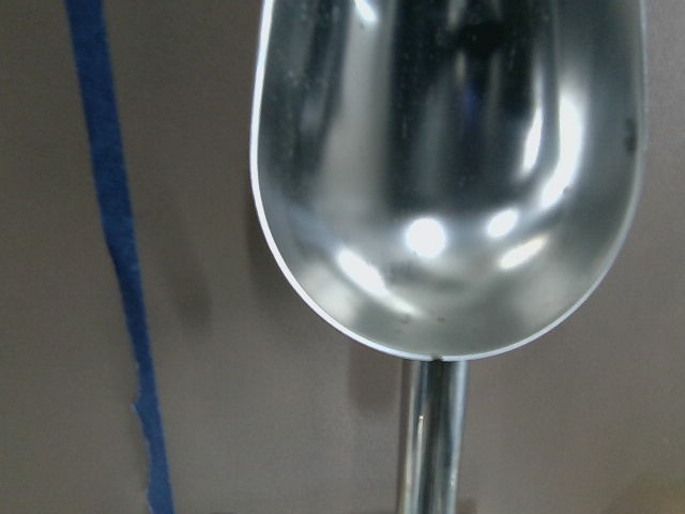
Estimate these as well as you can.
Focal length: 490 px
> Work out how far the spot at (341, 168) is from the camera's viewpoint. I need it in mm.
It's 144 mm away.
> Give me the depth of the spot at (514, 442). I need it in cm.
The camera is 21.1 cm from the spot at (514, 442).
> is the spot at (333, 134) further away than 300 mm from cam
no
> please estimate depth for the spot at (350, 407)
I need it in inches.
That's 7.7 in.
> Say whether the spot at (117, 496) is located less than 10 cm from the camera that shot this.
no
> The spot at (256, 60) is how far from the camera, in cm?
14.3 cm.
